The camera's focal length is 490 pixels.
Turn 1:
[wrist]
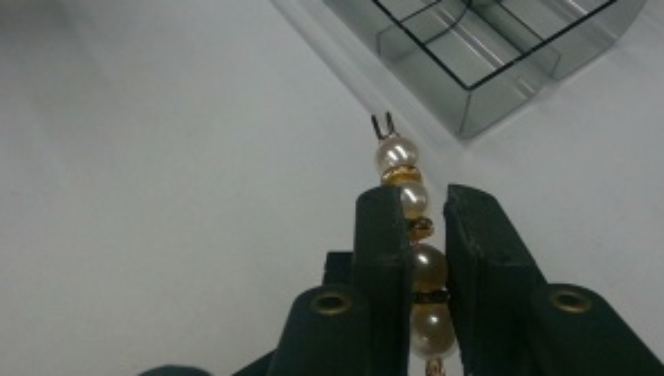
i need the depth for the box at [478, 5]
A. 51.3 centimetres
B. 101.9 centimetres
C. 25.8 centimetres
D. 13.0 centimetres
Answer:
C.
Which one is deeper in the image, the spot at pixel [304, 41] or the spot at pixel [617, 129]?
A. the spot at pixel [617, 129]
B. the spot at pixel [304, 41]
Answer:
B.
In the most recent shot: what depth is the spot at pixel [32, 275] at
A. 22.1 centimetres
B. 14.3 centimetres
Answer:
A.
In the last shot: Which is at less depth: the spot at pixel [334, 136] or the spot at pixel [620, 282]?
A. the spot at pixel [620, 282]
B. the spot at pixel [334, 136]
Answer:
A.
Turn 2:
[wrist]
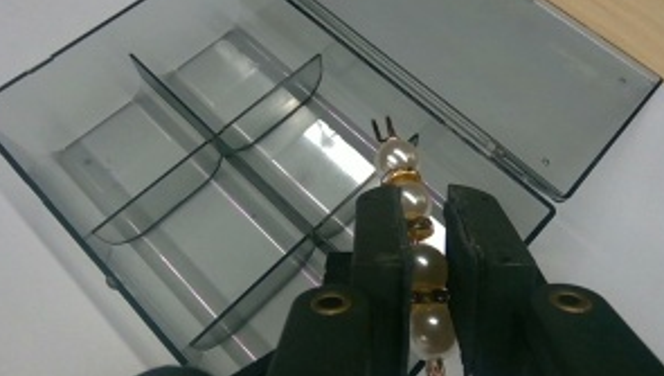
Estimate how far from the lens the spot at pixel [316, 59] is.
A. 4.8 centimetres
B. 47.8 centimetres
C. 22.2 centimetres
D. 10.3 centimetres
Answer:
C.
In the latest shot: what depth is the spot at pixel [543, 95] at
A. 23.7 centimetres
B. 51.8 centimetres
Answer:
A.
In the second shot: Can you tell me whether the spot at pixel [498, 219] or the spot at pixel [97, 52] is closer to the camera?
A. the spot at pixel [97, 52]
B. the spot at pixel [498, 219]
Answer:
B.
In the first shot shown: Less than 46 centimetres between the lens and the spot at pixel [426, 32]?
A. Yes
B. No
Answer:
A.
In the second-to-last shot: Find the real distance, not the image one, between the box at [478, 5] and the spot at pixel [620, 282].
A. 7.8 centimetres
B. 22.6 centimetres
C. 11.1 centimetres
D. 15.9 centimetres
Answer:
D.
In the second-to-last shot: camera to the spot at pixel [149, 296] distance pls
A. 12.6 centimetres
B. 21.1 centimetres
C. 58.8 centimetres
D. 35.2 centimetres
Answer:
B.
